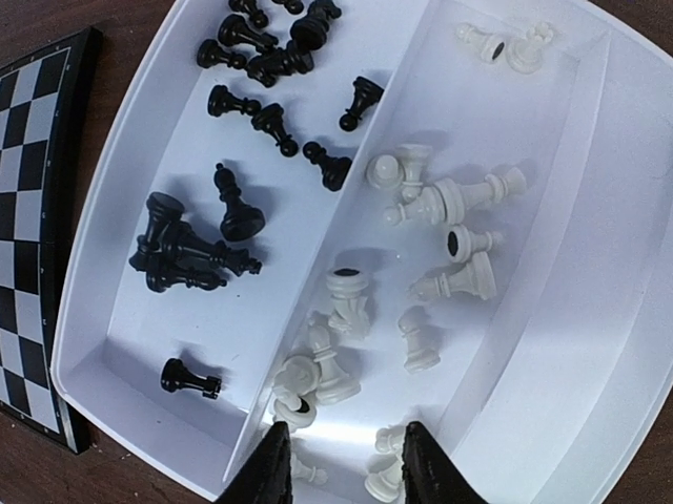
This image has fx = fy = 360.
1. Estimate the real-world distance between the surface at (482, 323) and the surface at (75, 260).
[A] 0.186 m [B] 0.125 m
[A]
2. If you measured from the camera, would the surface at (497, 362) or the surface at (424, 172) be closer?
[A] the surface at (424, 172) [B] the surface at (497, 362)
[B]
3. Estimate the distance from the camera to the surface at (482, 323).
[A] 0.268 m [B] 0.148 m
[B]
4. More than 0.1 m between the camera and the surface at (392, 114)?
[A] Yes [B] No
[A]
